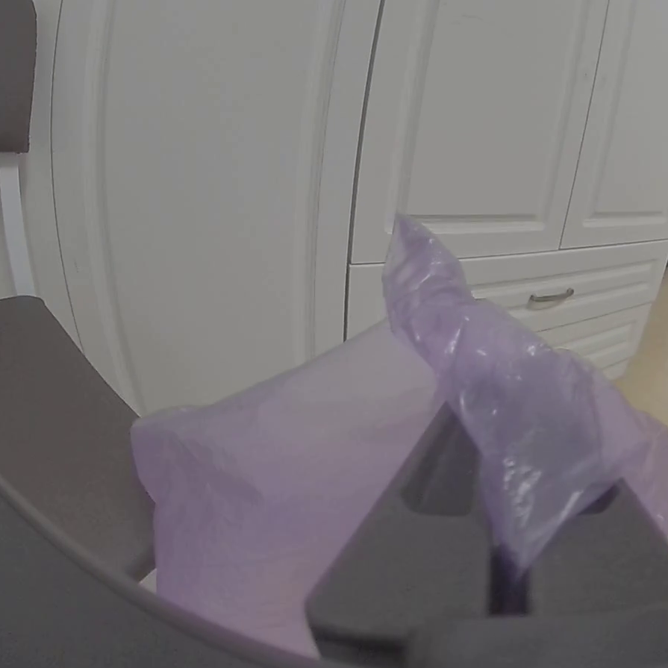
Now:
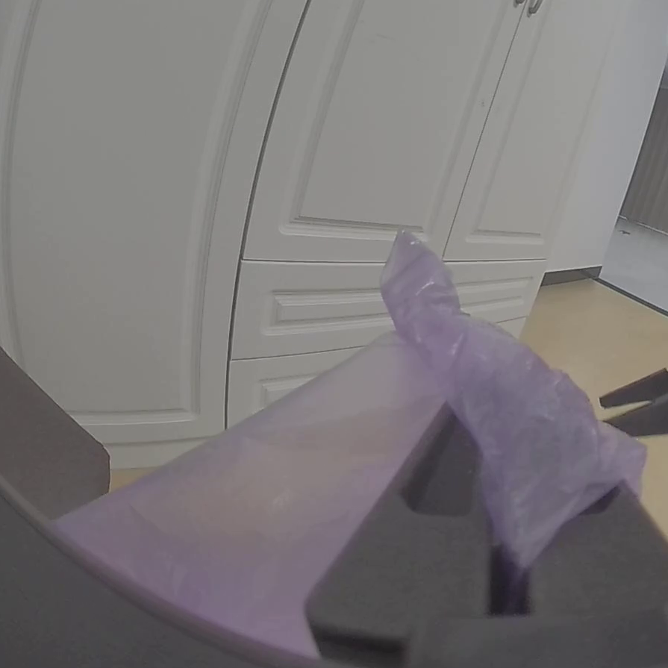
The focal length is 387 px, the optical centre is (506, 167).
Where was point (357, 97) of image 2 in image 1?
[451, 84]
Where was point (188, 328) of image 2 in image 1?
[301, 336]
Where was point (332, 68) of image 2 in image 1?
[420, 57]
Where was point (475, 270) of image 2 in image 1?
[596, 256]
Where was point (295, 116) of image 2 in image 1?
[388, 111]
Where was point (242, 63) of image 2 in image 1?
[326, 64]
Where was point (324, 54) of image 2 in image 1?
[409, 43]
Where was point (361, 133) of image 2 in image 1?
[460, 122]
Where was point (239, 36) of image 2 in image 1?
[319, 38]
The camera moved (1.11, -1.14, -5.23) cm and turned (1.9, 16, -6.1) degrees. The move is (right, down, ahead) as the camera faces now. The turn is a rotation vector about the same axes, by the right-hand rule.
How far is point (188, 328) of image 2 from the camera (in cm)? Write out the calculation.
Match in image 1: (301, 336)
Lens distortion: too large to triangulate
Depth by eye ≈ 44.5 cm
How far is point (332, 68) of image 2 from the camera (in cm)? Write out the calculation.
Match in image 1: (420, 57)
Lens distortion: too large to triangulate
Depth by eye ≈ 52.4 cm
